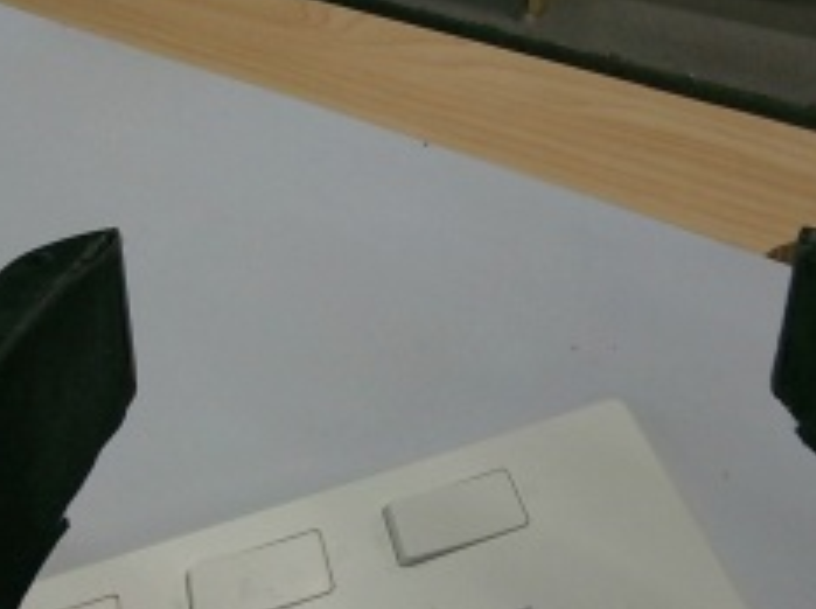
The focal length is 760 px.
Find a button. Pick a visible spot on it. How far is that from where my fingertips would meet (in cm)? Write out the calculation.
Where the fingertips would meet: at (447, 271), depth ≈ 11.2 cm
Button: at (457, 516), depth ≈ 16.5 cm
Forward = object depth - fingertip depth = 16.5 - 11.2 = 5.3 cm
Right of the fingertips ≈ 0.7 cm
Down from the fingertips ≈ 5.7 cm
Total distance = √(forward² + right² + down²) = √(5.3² + 0.7² + 5.7²) = 7.8 cm
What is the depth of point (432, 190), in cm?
27.2
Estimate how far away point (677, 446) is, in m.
0.199
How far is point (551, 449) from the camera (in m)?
0.175
